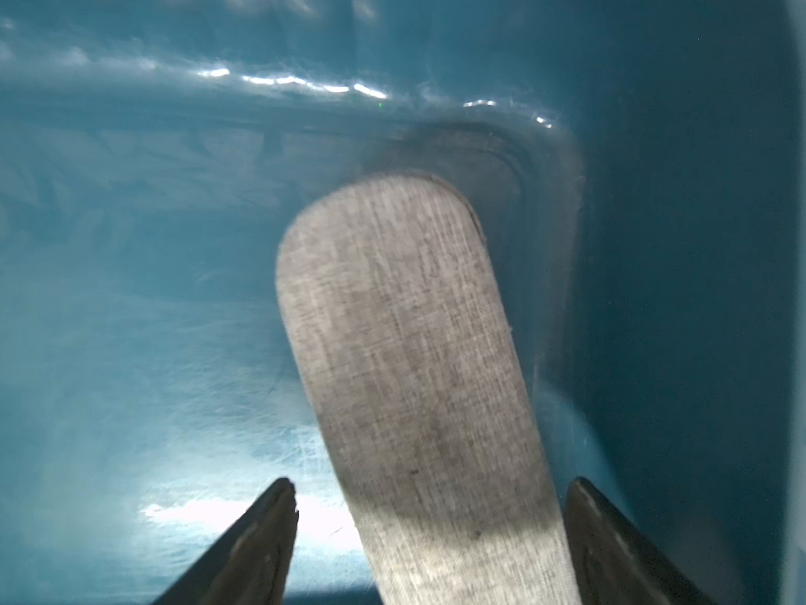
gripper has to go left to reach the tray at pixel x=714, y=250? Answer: no
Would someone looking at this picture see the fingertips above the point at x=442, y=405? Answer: No.
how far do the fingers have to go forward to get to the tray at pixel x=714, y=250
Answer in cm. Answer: About 0.9 centimeters, forward only.
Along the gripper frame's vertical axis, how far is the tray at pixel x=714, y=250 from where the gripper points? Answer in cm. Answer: I'd say 6.2 centimeters up.
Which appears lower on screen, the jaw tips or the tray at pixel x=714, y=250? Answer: The jaw tips are lower in the shot.
